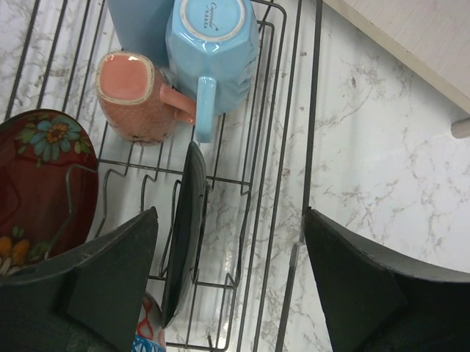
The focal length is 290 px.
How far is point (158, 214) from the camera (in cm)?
31.6
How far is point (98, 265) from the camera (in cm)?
8.3
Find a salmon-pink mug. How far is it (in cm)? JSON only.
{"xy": [133, 96], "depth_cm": 21.7}
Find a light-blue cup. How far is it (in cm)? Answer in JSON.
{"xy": [214, 44], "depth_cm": 20.5}
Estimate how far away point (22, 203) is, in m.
0.205
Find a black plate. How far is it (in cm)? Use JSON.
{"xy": [187, 221], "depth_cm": 18.5}
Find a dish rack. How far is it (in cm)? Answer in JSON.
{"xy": [283, 147], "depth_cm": 32.7}
